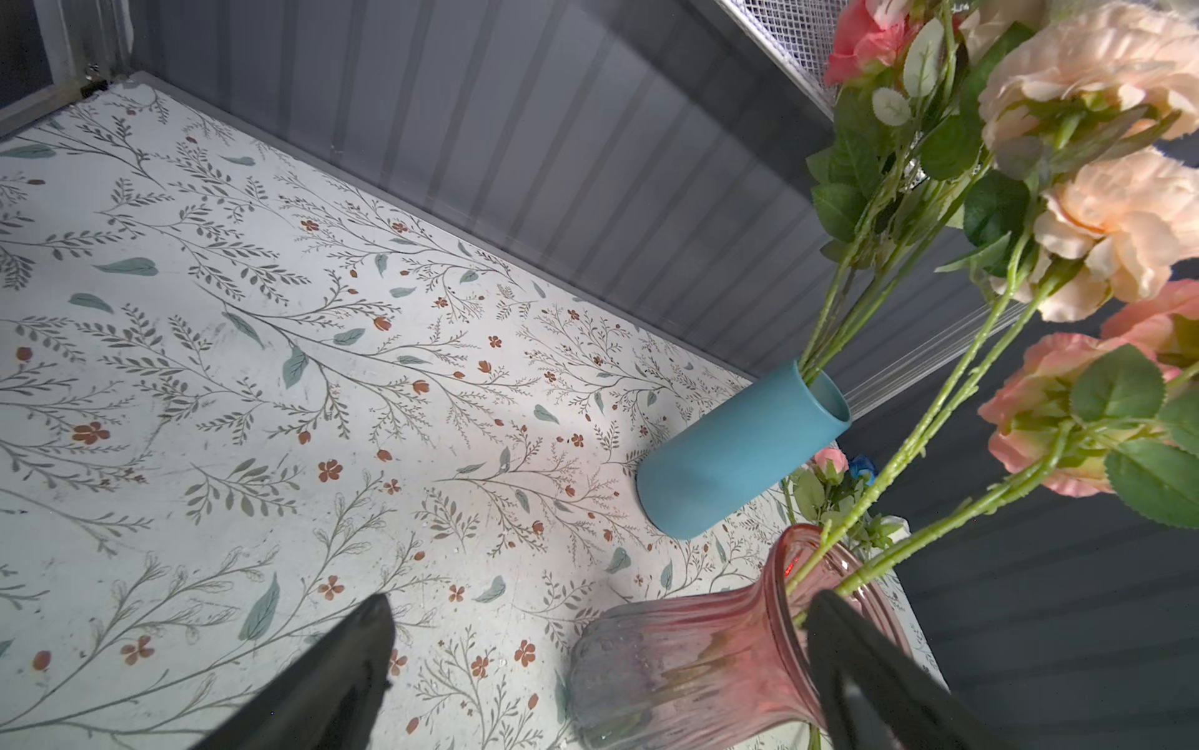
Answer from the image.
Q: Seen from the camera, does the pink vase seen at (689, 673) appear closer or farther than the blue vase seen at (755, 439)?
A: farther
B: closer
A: B
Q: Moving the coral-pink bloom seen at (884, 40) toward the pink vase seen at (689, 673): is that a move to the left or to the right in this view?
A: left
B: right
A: A
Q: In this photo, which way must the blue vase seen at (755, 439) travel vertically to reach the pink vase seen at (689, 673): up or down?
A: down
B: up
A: A
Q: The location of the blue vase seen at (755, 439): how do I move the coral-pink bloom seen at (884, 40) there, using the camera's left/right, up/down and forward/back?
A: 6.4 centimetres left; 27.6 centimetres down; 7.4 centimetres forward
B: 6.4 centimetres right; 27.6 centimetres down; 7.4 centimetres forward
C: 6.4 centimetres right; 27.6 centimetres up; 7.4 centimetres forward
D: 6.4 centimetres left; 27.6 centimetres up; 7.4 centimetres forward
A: A
